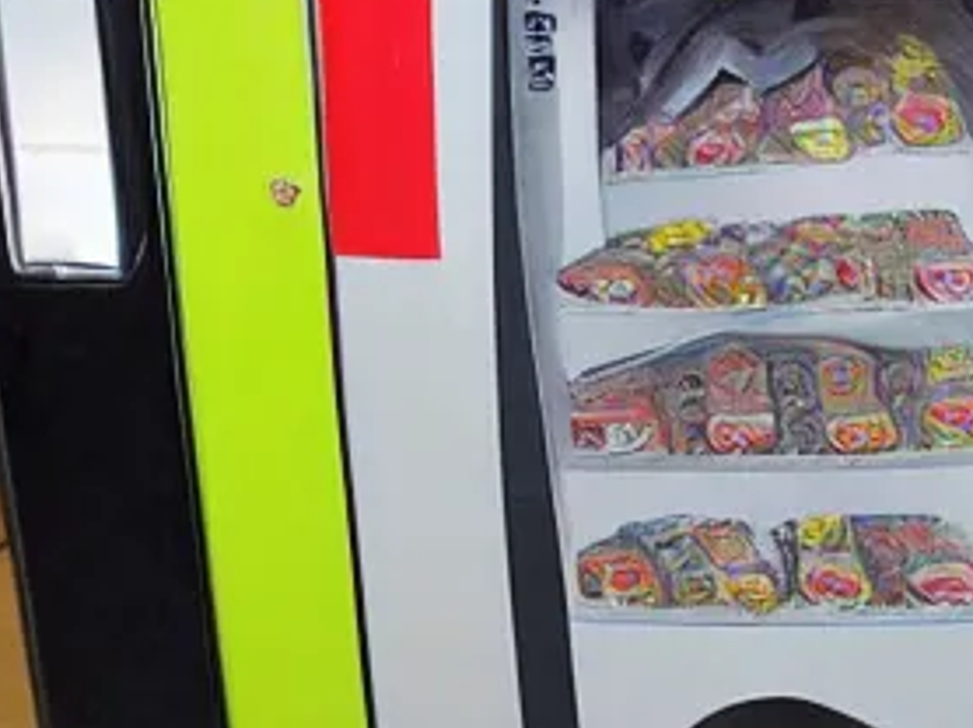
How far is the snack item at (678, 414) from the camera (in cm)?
120.3
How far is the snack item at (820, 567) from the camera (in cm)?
121.7
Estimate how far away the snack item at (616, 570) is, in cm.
121.1
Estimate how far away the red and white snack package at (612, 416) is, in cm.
119.4
